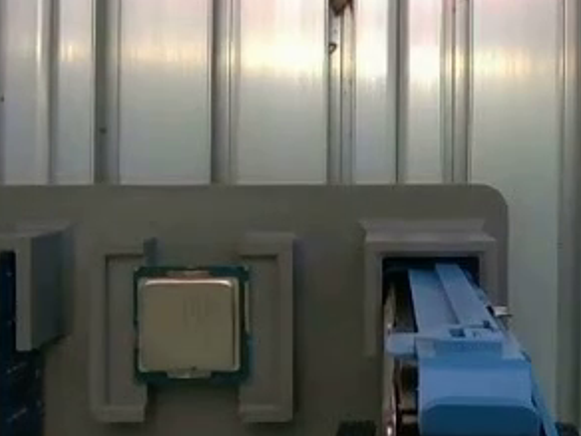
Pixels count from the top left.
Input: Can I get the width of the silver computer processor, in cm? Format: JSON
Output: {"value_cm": 3.3}
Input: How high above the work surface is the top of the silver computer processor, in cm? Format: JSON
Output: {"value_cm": 2.2}
